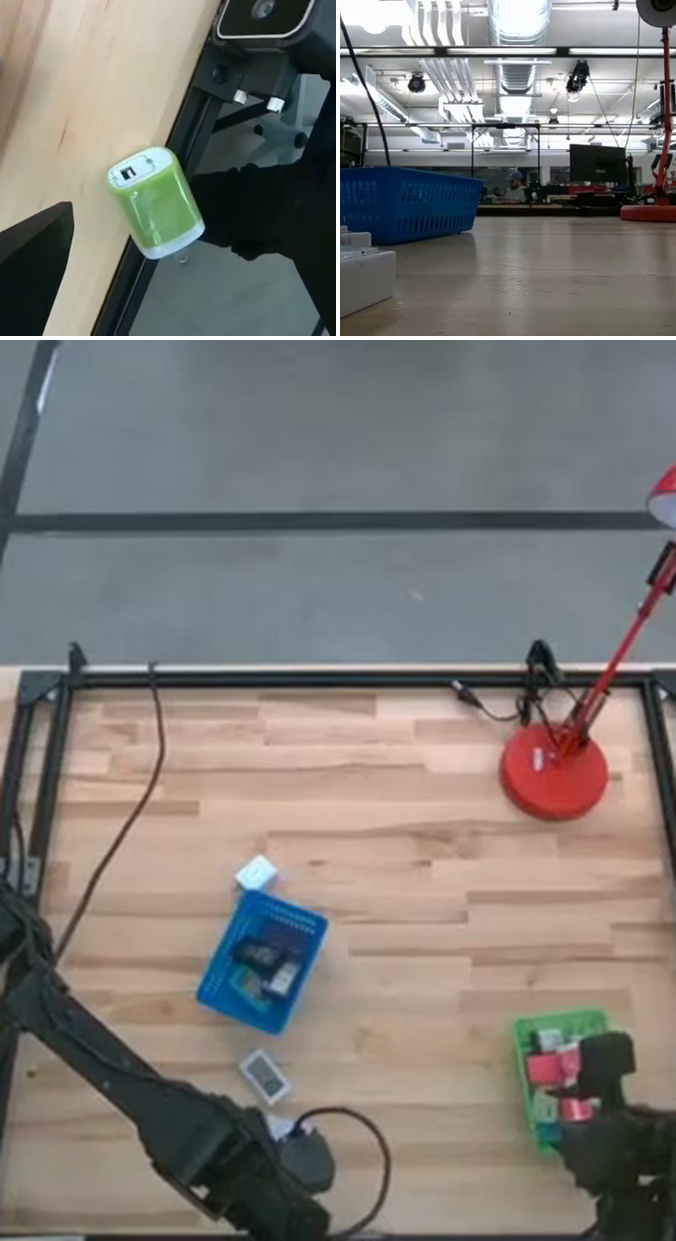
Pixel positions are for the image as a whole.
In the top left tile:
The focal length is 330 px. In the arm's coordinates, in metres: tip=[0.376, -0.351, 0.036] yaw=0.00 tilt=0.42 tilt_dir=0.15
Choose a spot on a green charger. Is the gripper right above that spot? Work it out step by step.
Green charger: at (155, 201)
Going straight down, the gripper lands at: (162, 197)
Error right in the image ≈ -0.003 m
Error up in the image ≈ -0.001 m
Image right, in the arm's axes = (cos(yaw), sin(yaw)) = (cos(0.00), sin(0.00)) = (1.000, 0.000)
Image up, in the arm's axes = (-sin(yaw), cos(yaw)) = (0.000, 1.000)
Move = error right × image right + error up × image up = -0.003 × (1.000, 0.000) + (-0.001) × (0.000, 1.000) = (-0.003, -0.001) m
New position = tip + move = (0.376, -0.351) + (-0.003, -0.001) = (0.373, -0.352) m
Distance to move = √((-0.003)² + (-0.001)²) = 0.003 m
Lined up (within 0.02 m)? 0.003 < 0.02, so yes
